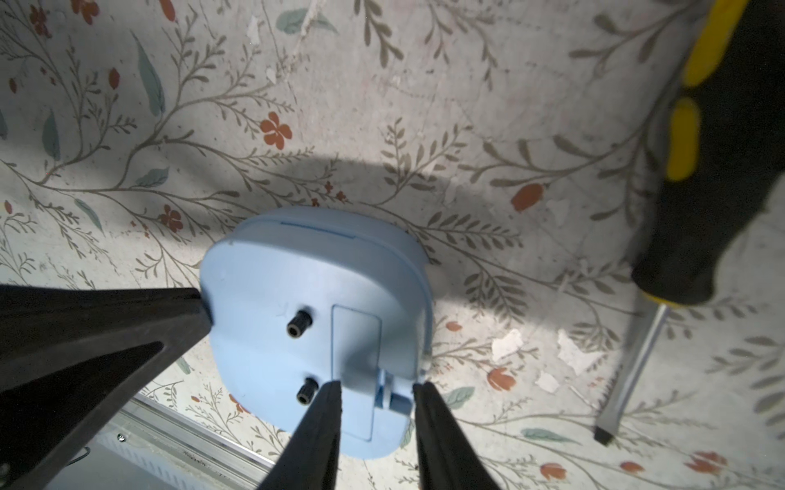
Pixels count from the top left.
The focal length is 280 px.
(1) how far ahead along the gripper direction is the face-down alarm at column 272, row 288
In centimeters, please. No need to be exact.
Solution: 2 centimeters.
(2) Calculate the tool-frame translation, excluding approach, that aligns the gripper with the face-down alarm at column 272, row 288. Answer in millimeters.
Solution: 40 millimeters to the left; 28 millimeters up.
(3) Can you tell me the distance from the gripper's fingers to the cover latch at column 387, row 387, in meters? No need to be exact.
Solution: 0.01 meters.
